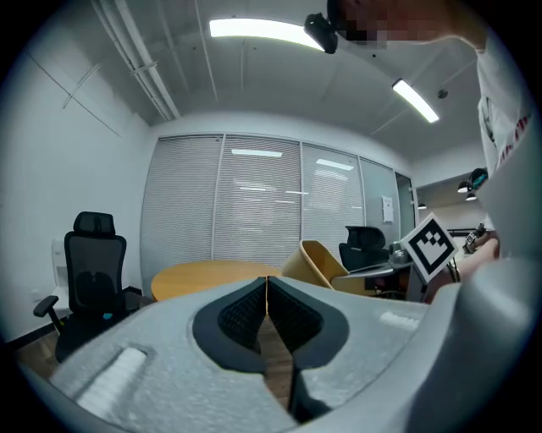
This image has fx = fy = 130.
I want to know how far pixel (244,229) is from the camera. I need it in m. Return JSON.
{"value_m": 1.52}

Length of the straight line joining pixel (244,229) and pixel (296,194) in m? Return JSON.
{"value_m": 0.81}

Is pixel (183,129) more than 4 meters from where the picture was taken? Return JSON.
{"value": false}

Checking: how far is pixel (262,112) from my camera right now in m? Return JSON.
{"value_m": 1.71}

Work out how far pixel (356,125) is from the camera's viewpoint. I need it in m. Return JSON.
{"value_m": 1.97}

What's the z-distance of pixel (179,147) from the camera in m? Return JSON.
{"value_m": 1.49}

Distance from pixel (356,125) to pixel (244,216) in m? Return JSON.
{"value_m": 2.76}

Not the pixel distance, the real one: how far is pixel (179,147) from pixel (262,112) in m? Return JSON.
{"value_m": 1.39}

